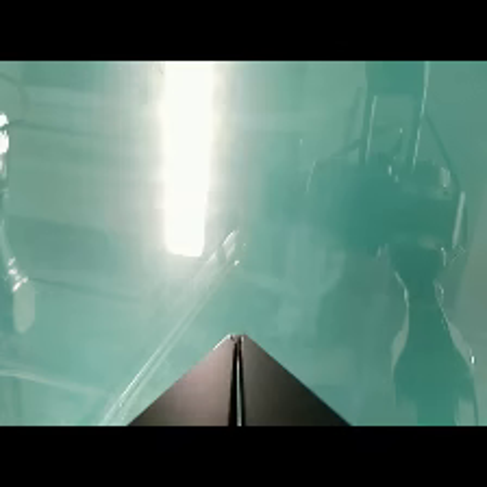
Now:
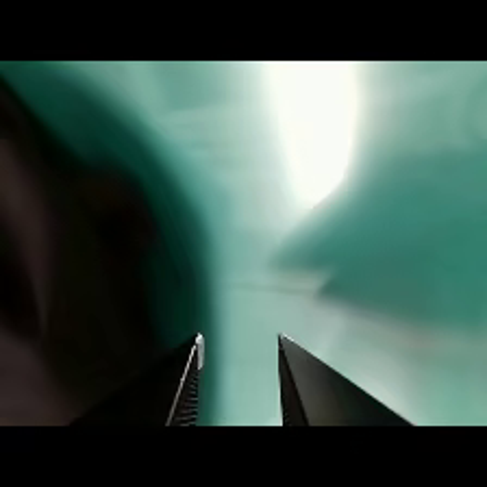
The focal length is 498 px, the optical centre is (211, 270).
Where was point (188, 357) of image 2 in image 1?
on the gripper
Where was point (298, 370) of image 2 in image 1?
on the gripper
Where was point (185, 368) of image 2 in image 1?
on the gripper
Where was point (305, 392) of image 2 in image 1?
on the gripper
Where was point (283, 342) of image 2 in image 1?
on the gripper
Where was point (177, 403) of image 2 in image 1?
on the gripper
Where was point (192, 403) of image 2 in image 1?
on the gripper
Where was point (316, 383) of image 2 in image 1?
on the gripper
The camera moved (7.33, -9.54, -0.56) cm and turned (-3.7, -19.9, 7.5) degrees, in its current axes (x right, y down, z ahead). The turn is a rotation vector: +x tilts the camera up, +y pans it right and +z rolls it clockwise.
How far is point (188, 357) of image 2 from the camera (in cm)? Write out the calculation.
In image 1: it moves with the camera, so can't triangulate
Estimated depth ≈ 14.5 cm
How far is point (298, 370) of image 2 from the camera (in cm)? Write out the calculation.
In image 1: it moves with the camera, so can't triangulate
Estimated depth ≈ 13.5 cm
